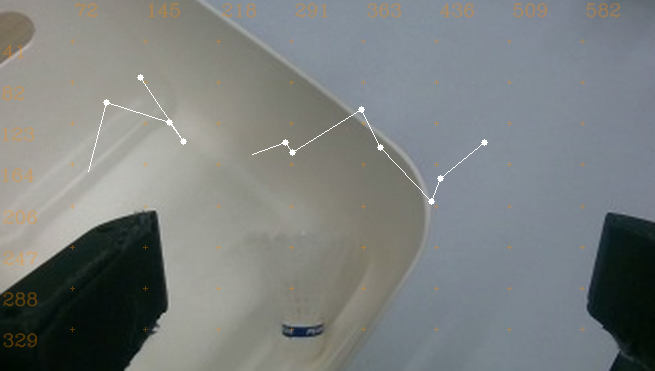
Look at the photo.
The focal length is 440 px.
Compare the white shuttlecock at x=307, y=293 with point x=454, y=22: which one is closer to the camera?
the white shuttlecock at x=307, y=293

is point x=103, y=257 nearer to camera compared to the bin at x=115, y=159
yes

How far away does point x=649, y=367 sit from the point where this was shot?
73 mm

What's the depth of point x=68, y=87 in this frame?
296 mm

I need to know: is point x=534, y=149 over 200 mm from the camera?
yes

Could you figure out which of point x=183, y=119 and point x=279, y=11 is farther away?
point x=279, y=11

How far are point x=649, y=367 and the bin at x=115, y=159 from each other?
336 mm

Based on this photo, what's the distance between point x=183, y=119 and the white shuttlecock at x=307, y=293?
163 mm

